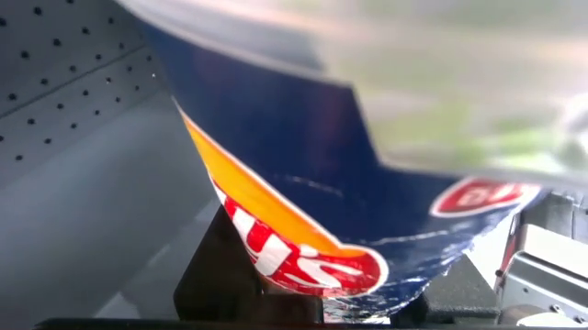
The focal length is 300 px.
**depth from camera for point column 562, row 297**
380 mm

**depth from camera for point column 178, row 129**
313 mm

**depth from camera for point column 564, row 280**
380 mm

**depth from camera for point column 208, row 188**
277 mm

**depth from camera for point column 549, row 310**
381 mm

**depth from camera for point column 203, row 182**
279 mm

